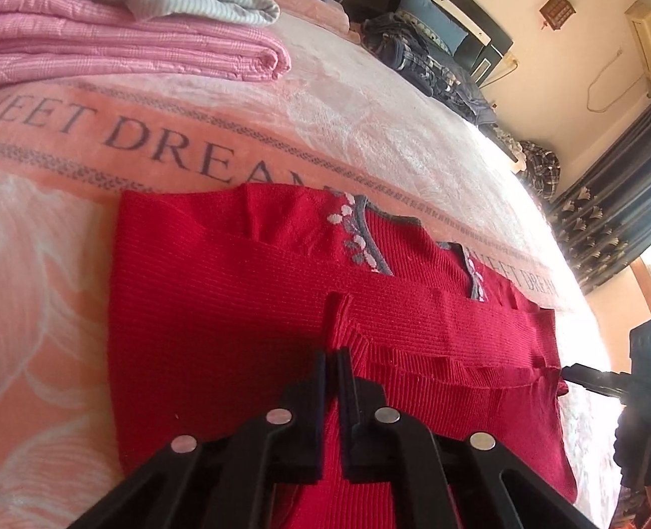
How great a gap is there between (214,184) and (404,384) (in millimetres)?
189

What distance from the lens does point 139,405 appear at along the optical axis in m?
0.11

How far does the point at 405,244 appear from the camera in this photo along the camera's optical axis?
0.920 feet

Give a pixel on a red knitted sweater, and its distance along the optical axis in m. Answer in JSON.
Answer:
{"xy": [231, 296], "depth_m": 0.159}

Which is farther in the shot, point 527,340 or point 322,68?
point 322,68

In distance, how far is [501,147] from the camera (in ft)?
5.01

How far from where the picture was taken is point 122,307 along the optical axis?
0.12 metres

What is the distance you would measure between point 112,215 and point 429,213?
330 millimetres

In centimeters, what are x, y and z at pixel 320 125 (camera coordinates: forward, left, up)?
(34.2, 0.7, 16.6)

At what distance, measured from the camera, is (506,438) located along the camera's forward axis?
20.2cm

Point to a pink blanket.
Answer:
(30, 236)

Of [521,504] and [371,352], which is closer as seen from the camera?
[521,504]

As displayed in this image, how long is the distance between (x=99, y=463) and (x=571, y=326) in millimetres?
758

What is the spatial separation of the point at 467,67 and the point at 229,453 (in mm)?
1952

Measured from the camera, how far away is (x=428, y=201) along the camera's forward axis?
1.254ft

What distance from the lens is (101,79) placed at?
0.20 metres

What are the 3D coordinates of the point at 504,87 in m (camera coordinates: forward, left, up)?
(1.511, -1.158, 1.171)

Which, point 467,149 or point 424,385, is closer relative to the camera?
point 424,385

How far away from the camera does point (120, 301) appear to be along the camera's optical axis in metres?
0.12
